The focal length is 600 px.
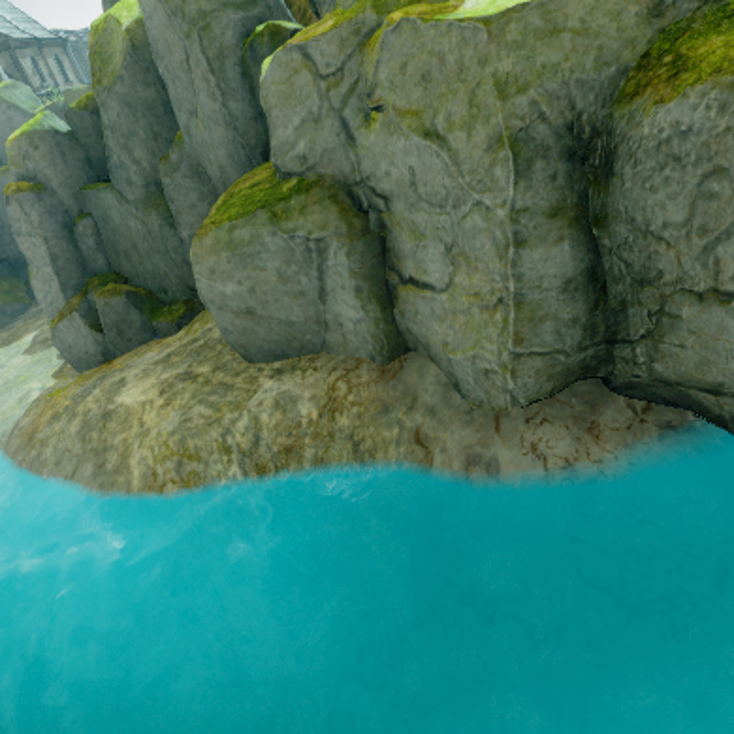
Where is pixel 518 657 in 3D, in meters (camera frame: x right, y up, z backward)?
(1.86, -3.62, -7.24)

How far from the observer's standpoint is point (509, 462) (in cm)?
806

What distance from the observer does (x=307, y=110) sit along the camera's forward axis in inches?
368

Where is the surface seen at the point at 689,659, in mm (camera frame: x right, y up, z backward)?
(3402, -3133, -6357)

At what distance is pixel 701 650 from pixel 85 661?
9.47 meters

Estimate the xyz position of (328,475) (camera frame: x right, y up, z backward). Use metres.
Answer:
(-0.64, -1.76, -9.45)

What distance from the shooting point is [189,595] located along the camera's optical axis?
9.65m

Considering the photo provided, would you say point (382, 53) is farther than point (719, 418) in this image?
Yes

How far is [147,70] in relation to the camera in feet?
43.5

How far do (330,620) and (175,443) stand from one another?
4100 millimetres

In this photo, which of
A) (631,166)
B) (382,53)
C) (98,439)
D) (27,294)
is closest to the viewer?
(631,166)

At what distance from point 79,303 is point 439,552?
12.1 meters

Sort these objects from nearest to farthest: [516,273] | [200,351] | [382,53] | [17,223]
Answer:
[516,273]
[382,53]
[200,351]
[17,223]

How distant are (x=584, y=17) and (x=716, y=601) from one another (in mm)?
6143

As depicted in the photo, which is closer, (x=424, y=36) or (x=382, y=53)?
(x=424, y=36)

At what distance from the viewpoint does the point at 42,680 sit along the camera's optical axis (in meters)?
9.86

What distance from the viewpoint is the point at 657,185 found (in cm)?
639

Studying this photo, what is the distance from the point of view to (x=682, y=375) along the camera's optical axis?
23.6 feet

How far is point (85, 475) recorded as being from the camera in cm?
1139

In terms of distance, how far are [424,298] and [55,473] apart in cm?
871

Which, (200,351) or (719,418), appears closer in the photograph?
(719,418)

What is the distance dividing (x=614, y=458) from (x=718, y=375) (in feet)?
5.05

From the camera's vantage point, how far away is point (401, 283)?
9.28 meters
